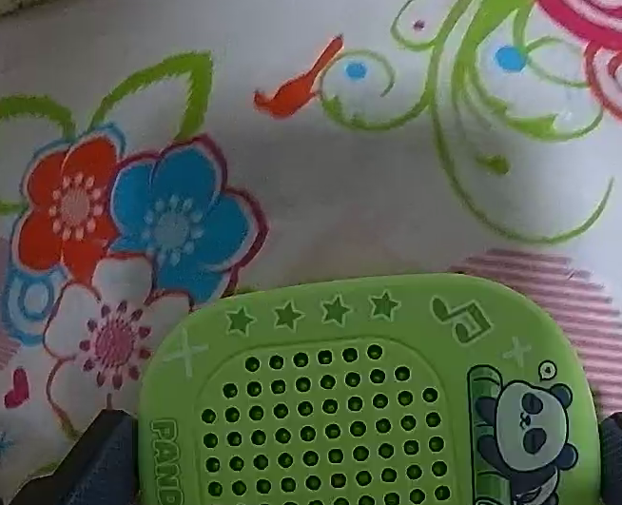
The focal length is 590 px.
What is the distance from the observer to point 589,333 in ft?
0.401

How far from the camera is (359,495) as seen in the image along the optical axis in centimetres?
10.3

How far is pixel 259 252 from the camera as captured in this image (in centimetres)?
13.6

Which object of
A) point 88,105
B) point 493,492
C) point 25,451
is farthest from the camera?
point 88,105

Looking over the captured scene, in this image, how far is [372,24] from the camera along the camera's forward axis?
153 mm

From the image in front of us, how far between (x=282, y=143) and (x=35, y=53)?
9.1cm

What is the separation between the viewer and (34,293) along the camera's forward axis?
0.139 meters

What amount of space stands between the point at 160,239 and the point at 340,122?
2.09 inches

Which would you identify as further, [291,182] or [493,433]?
[291,182]

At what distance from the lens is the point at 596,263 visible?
0.417ft

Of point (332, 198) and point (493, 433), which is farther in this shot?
point (332, 198)

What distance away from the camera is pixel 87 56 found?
161 mm

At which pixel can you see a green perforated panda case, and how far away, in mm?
(366,463), 104 mm

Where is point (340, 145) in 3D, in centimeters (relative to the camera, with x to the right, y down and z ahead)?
(0.7, -2.6, 14.2)

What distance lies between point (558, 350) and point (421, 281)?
0.101ft

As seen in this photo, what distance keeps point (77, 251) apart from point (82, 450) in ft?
0.198

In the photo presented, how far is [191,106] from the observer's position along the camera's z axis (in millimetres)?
151

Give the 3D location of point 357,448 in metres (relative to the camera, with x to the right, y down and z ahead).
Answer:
(0.008, 0.037, 0.107)
